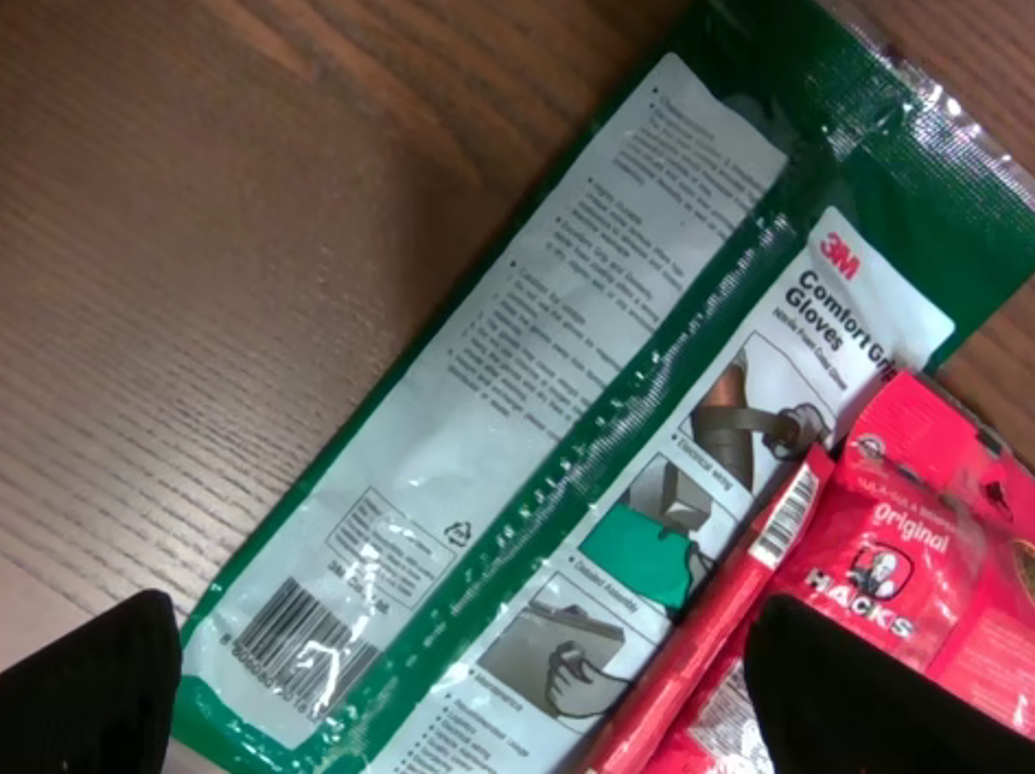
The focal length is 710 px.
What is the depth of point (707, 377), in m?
0.215
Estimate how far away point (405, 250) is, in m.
0.221
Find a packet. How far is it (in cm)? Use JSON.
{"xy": [786, 228], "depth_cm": 21.6}
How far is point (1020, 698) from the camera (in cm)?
21.5
